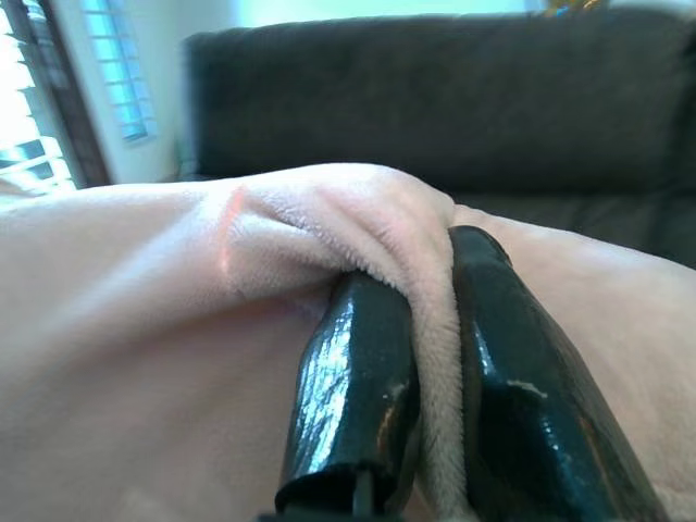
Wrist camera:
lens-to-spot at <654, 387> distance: 7 cm
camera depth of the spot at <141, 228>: 9 cm
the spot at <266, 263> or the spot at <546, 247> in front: The spot at <266, 263>
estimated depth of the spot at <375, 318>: 6 cm
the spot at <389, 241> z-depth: 7 cm
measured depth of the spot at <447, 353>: 6 cm
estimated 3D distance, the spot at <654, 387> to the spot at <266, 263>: 7 cm
